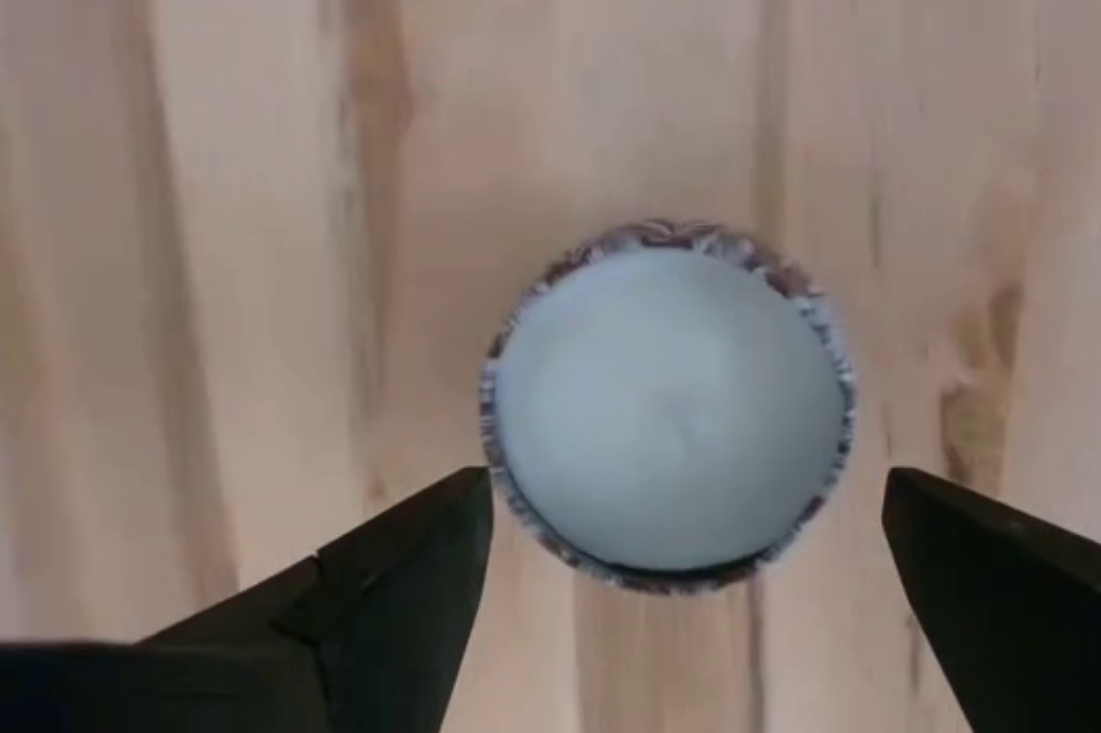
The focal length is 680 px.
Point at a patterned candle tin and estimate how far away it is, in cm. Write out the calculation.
Location: (667, 410)
Edge pixels: (518, 302), (817, 509)
Size in pixels = sqrt((817 - 518)^2 + (509 - 302)^2) = 364 px
Actual size: about 6.0 cm
Distance from the camera = focal length * actual size / size in pixels = 680 * 6.0 / 364 = 11.2 cm
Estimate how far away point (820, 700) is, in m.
0.15
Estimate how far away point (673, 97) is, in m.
0.13
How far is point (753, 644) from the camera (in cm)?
15.2
